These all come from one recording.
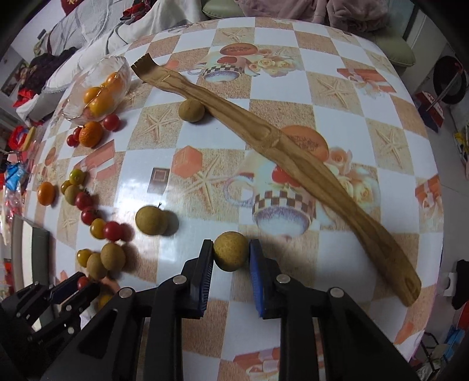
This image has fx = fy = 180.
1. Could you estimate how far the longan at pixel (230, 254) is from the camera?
~107 millimetres
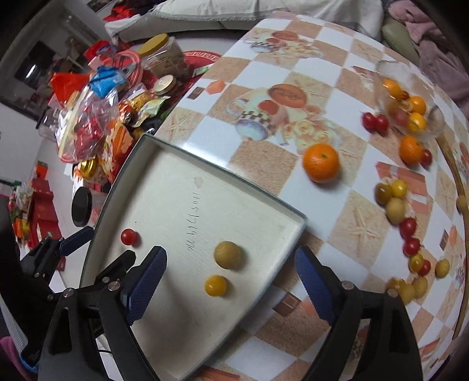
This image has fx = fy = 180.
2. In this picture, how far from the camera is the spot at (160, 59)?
~390 millimetres
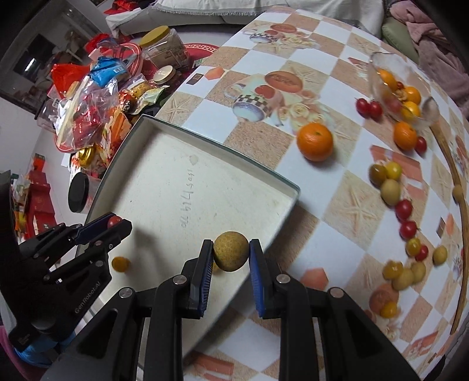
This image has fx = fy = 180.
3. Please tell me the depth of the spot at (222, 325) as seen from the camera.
~168 millimetres
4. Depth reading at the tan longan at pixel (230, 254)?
~107 millimetres
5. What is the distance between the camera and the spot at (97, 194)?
~195 millimetres
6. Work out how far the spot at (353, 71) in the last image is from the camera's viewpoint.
~173 millimetres
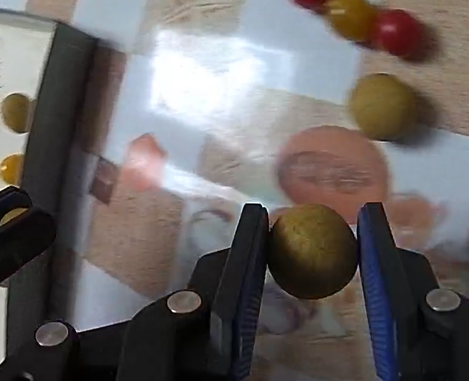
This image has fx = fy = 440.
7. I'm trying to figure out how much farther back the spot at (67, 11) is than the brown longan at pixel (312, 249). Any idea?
~160 millimetres
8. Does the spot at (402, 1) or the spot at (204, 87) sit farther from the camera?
the spot at (204, 87)
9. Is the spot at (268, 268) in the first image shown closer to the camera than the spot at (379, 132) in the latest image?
yes
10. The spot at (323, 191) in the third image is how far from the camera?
~166 millimetres
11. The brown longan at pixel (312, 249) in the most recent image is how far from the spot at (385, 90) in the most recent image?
~78 millimetres
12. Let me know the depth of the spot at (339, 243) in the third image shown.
~154 millimetres
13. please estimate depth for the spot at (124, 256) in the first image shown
~139 millimetres
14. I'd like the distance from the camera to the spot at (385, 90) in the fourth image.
~158 millimetres
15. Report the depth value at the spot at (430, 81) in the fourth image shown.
~168 millimetres
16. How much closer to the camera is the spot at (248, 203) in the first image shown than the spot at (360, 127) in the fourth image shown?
24 millimetres
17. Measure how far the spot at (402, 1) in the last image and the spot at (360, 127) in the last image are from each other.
~63 millimetres
